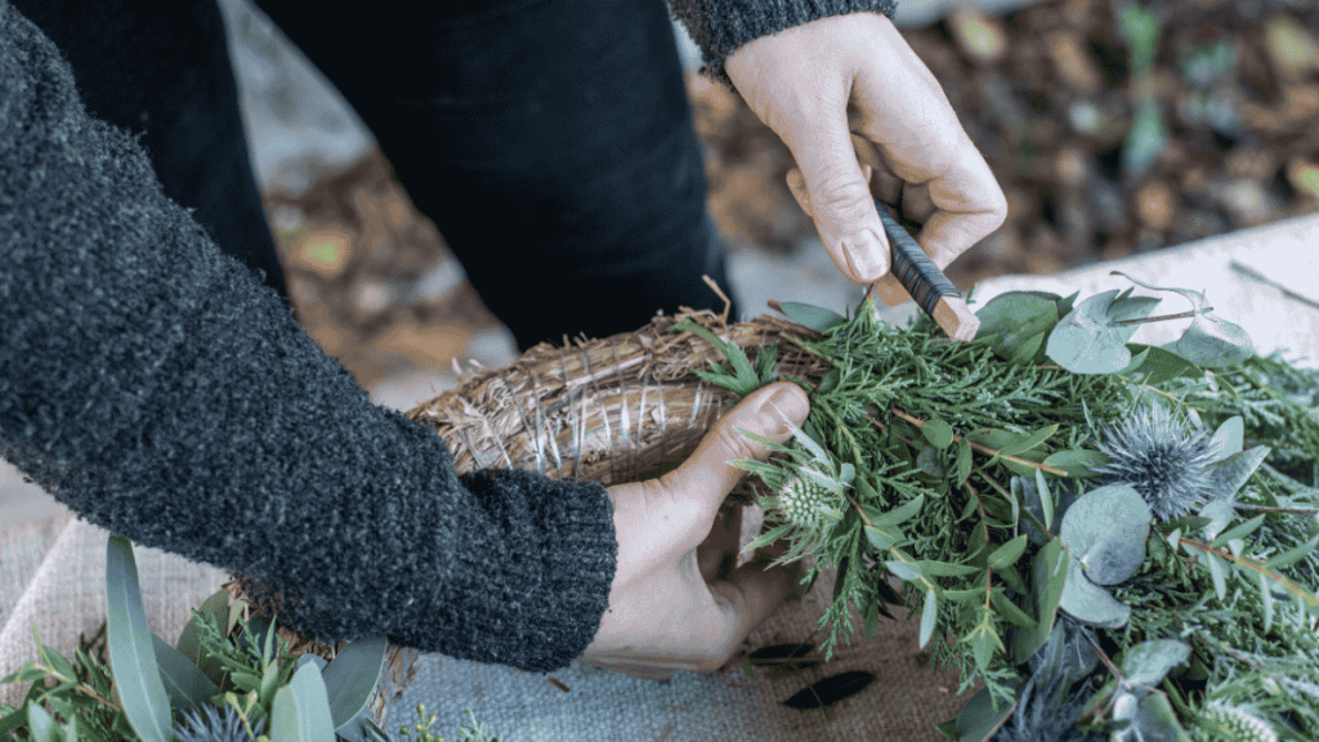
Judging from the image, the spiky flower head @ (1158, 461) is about 60 mm long.
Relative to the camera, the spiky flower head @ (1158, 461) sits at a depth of 551 mm.
